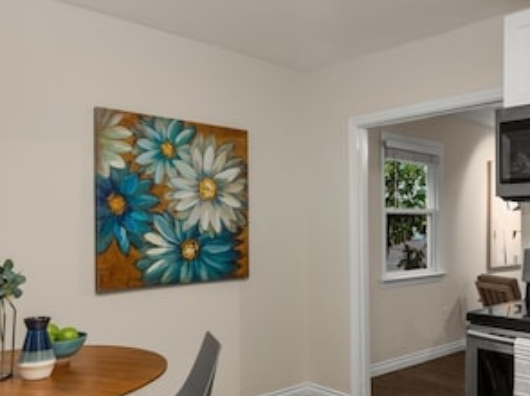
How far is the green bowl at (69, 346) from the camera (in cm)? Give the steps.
Edges: (52, 341), (85, 341)
Physical size ≈ 13.5 cm
Apparent size = 85 − 52 = 33 px
Focal length ≈ 550 px
Depth = focal length × physical size / apparent size = 550 × 13.5 / 33 = 225.0 cm
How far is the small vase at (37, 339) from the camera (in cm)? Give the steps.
Edges: (36, 316), (36, 362)
Physical size ≈ 17.3 cm
Apparent size = 362 − 316 = 46 px
Depth = focal length × physical size / apparent size = 550 × 17.3 / 46 = 206.8 cm
